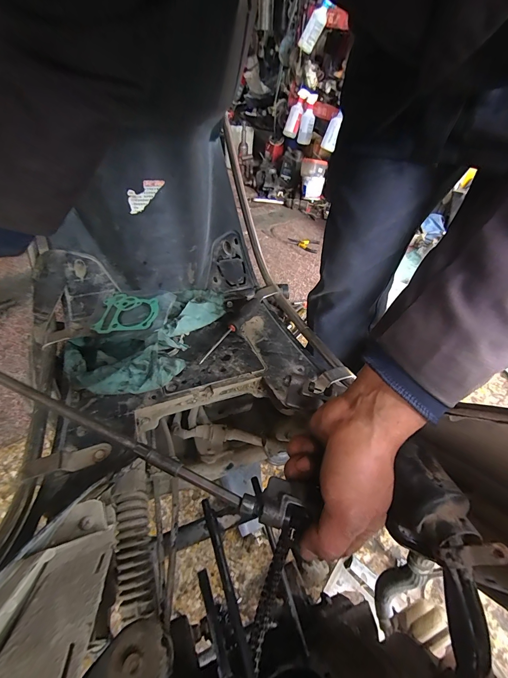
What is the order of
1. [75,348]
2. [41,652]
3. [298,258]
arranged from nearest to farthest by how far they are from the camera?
[41,652] → [75,348] → [298,258]

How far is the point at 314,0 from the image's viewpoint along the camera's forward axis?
146.6 cm

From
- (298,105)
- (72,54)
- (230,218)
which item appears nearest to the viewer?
(72,54)

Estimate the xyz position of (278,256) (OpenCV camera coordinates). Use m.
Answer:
(0.108, -0.361, 1.344)

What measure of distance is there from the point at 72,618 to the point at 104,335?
40.0 centimetres

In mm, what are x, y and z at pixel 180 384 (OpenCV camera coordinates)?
(-111, 69, 466)

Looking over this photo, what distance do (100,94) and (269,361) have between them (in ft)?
1.265

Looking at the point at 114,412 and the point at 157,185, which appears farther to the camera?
the point at 157,185

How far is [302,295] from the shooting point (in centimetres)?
118.6

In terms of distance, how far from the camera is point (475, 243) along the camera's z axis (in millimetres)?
206

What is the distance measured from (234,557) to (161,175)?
0.690m

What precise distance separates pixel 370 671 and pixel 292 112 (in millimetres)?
2135

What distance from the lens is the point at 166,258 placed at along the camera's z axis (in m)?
0.562

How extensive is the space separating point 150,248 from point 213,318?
16.4 centimetres

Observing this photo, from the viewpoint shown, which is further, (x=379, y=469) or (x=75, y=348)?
(x=75, y=348)

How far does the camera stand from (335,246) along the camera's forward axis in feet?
1.559

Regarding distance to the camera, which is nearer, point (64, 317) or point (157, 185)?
point (157, 185)

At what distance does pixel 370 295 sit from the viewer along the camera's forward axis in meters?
0.518

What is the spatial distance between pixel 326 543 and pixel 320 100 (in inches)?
80.28

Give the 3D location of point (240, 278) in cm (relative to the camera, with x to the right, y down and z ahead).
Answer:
(-3.0, -13.0, 66.6)

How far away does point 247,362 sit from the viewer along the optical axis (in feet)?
1.670

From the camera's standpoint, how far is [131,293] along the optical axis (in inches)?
22.98

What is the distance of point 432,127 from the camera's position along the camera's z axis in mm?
338
